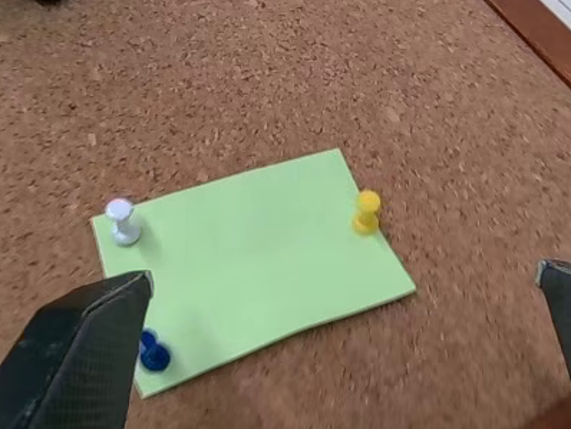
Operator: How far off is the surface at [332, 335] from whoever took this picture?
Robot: 14.8cm
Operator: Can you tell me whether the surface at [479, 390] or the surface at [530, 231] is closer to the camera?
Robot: The surface at [479, 390]
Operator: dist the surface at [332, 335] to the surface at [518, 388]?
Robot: 5.0cm
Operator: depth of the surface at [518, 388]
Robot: 14.4cm
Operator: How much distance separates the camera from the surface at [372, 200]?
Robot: 15.5cm
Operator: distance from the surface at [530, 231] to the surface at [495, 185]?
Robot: 1.7cm
